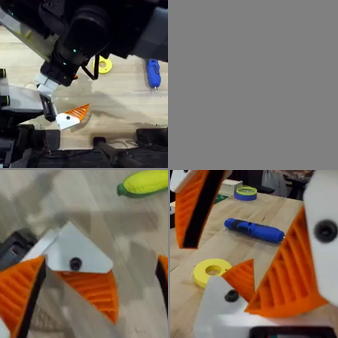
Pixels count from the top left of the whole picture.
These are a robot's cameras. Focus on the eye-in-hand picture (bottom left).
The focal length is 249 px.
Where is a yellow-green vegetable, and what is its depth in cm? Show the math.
Location: (148, 183)
Opposite edges: (144, 170), (151, 194)
Size in pixels = √((151 - 144)² + (194 - 170)²) = 25 px
Actual size ≈ 3.5 cm
Distance = focal length · actual size / size in pixels = 249 · 3.5 / 25 = 34.9 cm
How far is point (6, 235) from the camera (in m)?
0.38
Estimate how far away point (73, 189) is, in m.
0.38
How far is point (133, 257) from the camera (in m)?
0.39
